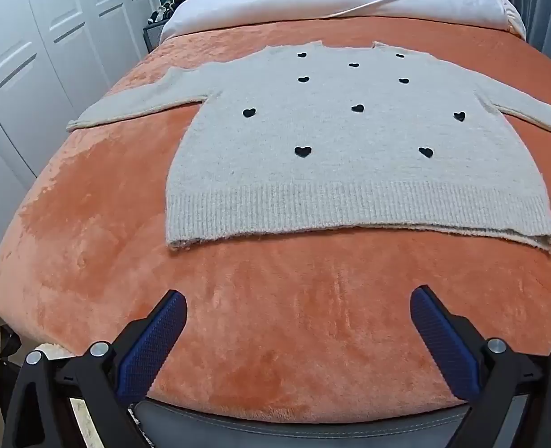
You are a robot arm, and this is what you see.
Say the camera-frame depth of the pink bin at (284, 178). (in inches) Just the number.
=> not found
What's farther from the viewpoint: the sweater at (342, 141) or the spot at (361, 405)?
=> sweater at (342, 141)
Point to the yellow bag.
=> yellow bag not found
